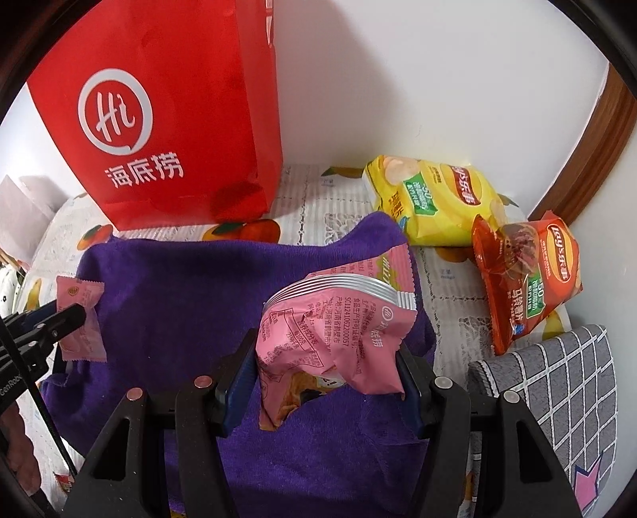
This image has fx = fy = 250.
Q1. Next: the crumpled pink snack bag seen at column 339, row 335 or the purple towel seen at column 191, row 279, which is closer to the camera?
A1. the crumpled pink snack bag

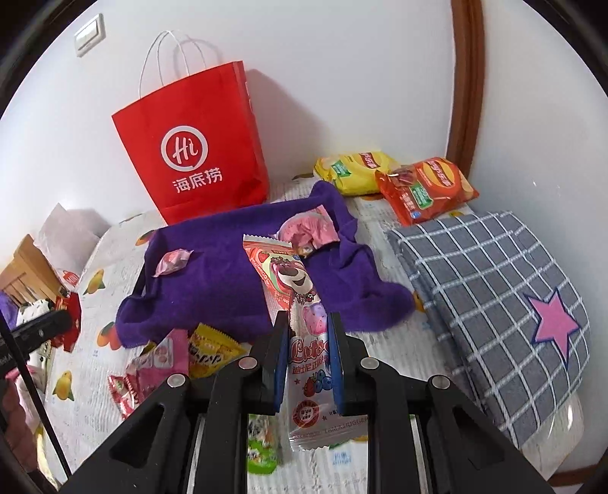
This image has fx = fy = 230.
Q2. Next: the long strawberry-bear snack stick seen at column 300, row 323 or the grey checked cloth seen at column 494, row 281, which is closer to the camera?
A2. the long strawberry-bear snack stick

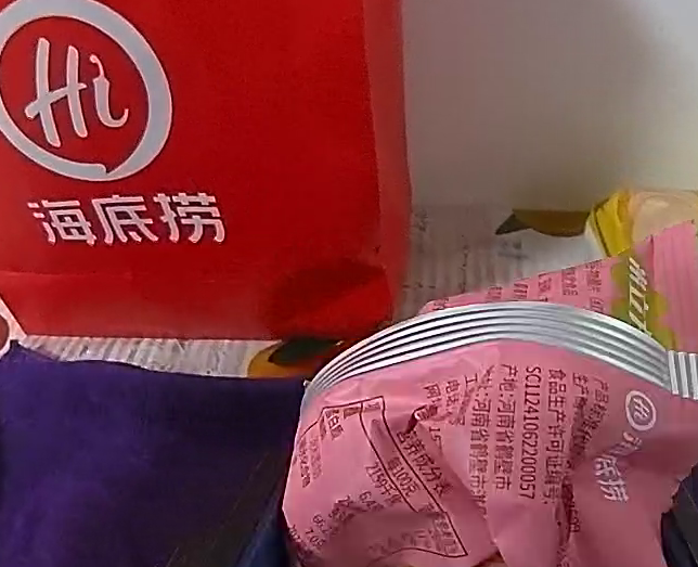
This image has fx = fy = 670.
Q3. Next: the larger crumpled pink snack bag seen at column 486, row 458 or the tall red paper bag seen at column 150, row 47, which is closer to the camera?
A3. the larger crumpled pink snack bag

